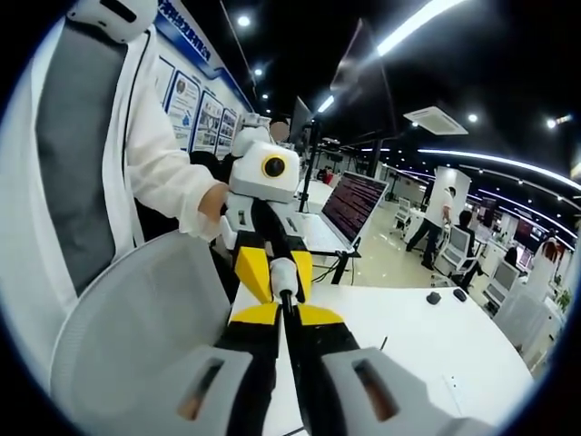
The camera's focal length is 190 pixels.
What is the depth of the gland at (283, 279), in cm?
14.8
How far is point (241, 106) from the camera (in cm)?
342.1
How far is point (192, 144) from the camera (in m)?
2.17
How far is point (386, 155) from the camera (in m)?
4.87
